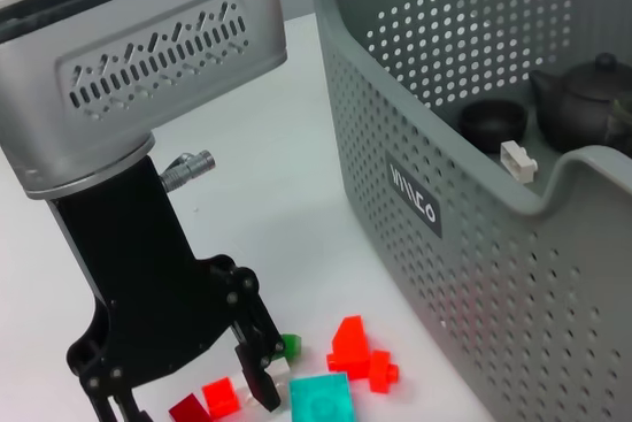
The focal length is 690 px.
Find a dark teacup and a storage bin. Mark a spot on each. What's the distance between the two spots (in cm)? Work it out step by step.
Dark teacup: at (488, 120), depth ≈ 52.4 cm
Storage bin: at (414, 204), depth ≈ 33.9 cm
Difference across the image ≈ 10.5 cm
Depth difference = 52.4 − 33.9 = 18.5 cm
Total distance = √(difference across the image² + depth difference²) = √(10.5² + 18.5²) = 21.3 cm
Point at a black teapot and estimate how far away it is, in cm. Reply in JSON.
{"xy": [586, 106], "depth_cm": 47.1}
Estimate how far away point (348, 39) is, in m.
0.362
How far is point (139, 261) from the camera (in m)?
0.281
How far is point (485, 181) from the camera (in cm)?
25.0
